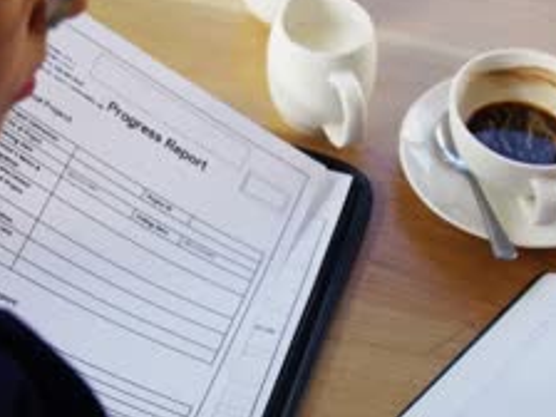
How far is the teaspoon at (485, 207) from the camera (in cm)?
80.2
